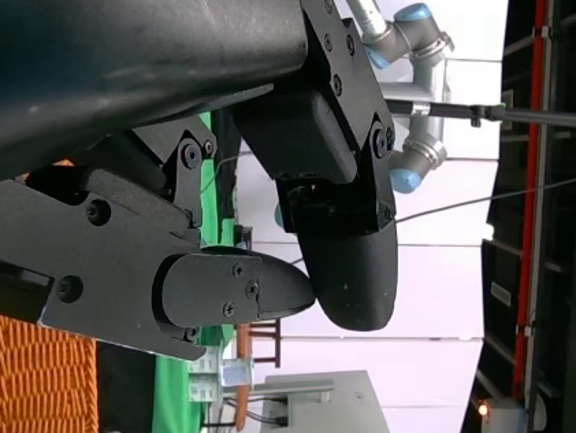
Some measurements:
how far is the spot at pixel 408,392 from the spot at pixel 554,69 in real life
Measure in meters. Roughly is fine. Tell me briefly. It's about 3.4 m.
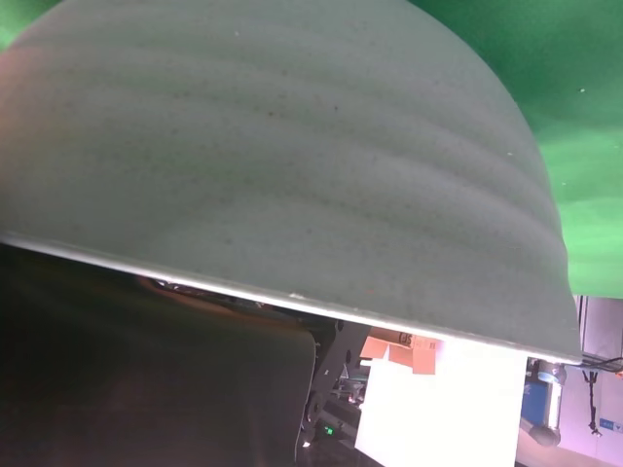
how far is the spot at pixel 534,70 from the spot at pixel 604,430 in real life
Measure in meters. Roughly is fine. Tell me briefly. It's about 4.9 m.
